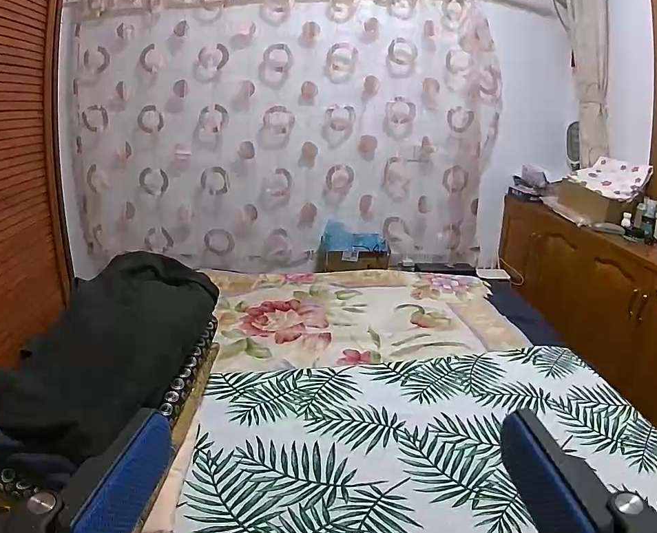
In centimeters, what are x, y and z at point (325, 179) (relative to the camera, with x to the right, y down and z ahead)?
(-1.6, -43.7, 210.0)

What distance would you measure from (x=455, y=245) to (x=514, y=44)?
1201 millimetres

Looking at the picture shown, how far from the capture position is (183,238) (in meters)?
2.091

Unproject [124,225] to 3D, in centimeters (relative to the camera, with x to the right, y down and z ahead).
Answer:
(-105.6, -22.5, 202.8)

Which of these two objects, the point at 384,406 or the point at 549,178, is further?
the point at 549,178

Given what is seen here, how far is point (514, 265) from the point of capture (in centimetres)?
217.6

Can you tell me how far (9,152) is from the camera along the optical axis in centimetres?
82.3

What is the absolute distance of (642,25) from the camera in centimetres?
139.5

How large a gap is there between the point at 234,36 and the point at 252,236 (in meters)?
1.024

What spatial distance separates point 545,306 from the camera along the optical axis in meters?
1.863

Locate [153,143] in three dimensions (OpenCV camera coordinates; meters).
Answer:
(-0.860, -0.619, 1.920)

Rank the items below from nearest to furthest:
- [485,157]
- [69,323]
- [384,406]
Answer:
[69,323], [384,406], [485,157]

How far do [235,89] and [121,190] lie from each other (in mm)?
759

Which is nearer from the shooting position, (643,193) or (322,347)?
(322,347)

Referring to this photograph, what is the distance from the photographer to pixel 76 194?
193.4 cm

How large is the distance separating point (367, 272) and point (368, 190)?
68.2 cm

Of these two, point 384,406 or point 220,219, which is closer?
point 384,406

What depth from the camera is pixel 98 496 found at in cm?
6.9

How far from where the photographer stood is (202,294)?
0.443m

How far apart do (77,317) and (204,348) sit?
0.146m

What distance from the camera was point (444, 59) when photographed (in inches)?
76.45

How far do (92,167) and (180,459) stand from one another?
2012mm

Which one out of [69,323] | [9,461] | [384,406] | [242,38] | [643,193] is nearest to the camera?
[9,461]
